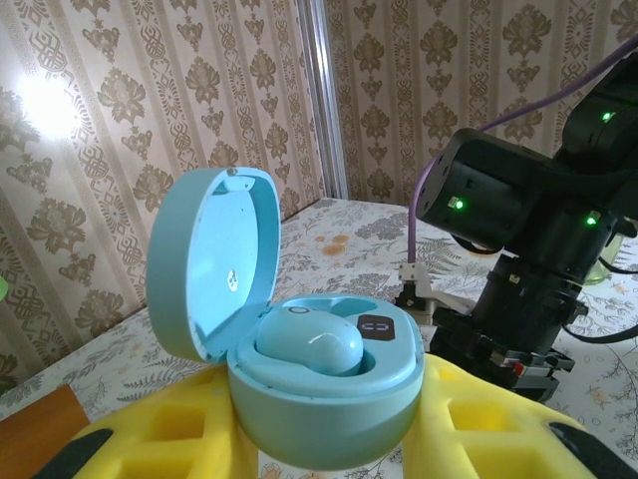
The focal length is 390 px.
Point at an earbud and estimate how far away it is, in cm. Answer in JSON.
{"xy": [317, 339], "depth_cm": 7.0}
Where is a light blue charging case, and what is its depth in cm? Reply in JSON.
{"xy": [213, 249], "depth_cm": 9.0}
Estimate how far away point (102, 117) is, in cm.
51.9
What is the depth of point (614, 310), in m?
0.433
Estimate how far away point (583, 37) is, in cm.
56.1
